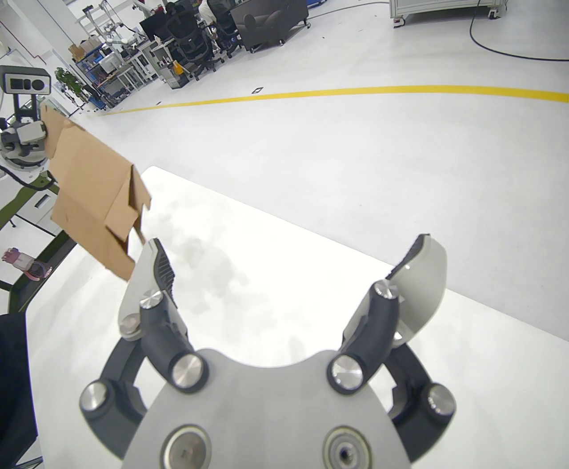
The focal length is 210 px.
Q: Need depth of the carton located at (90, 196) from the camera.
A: About 24.4 centimetres
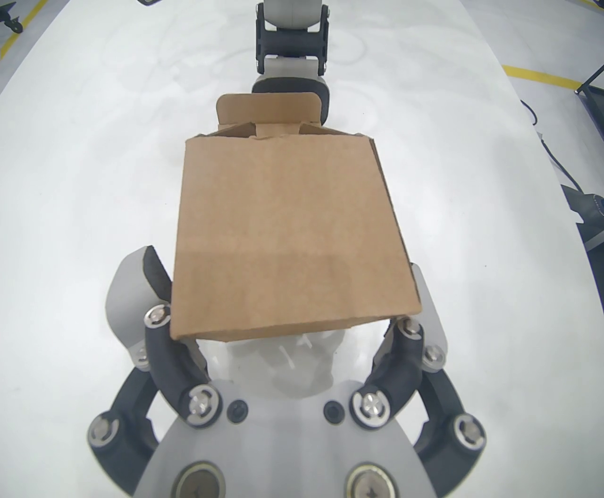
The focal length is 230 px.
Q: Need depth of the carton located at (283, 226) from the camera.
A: About 8.2 centimetres
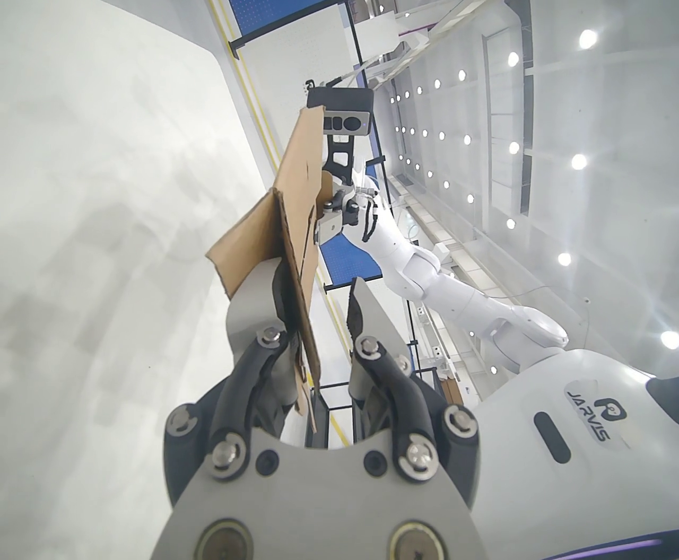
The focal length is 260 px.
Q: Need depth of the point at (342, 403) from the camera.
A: About 276.0 centimetres
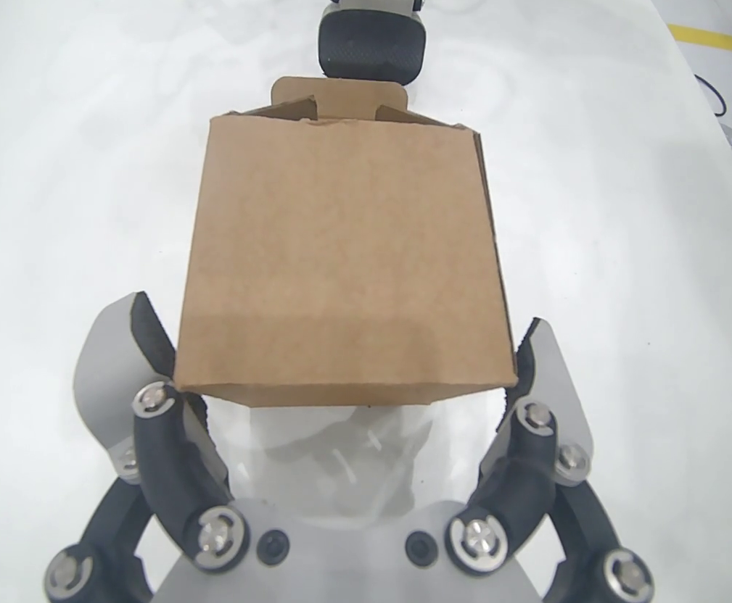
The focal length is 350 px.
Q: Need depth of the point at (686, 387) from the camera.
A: About 17.6 centimetres
